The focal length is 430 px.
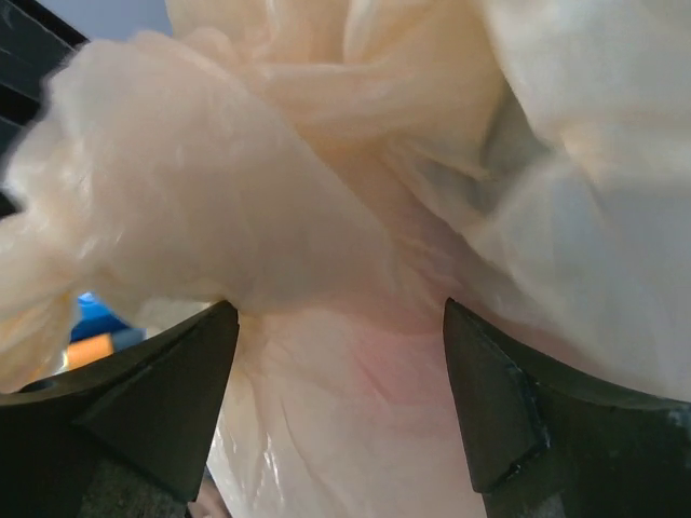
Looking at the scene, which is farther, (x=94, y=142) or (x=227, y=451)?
(x=227, y=451)

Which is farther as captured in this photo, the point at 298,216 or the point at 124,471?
the point at 298,216

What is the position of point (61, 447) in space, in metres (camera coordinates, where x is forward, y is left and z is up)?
(0.061, 0.043, -0.028)

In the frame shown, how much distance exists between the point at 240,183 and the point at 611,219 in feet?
0.334

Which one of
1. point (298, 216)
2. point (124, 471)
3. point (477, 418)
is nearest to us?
point (124, 471)

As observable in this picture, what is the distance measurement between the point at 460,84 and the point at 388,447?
4.91 inches

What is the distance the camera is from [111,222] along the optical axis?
118 millimetres

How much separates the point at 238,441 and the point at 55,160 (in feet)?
0.377

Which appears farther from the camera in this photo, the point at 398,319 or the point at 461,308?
the point at 398,319

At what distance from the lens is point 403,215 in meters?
0.149

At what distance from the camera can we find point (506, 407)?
87mm

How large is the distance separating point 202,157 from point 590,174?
4.12 inches

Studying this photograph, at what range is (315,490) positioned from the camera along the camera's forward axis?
15.3 centimetres

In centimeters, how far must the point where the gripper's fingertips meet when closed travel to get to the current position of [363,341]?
1.8

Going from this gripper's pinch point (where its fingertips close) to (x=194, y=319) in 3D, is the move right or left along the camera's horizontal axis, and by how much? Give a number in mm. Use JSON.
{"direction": "left", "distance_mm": 40}

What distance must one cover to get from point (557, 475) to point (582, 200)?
2.83 inches

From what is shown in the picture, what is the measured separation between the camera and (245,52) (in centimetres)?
13.8

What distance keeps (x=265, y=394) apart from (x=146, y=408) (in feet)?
0.258

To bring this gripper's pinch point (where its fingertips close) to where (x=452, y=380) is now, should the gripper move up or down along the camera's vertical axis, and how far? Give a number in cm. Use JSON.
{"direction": "down", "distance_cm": 2.1}

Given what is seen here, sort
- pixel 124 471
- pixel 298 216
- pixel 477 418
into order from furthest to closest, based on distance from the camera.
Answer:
pixel 298 216 → pixel 477 418 → pixel 124 471

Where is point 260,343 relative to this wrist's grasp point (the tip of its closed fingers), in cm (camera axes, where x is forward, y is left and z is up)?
(1.4, 3.1, -1.5)

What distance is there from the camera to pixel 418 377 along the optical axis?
6.05 inches

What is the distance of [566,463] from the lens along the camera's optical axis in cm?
6.3

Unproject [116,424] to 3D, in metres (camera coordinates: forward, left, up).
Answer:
(0.075, 0.042, -0.030)

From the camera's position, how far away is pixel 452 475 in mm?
145

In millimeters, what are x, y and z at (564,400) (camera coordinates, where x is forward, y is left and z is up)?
(66, -33, -23)

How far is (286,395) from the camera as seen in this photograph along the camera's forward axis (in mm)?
159
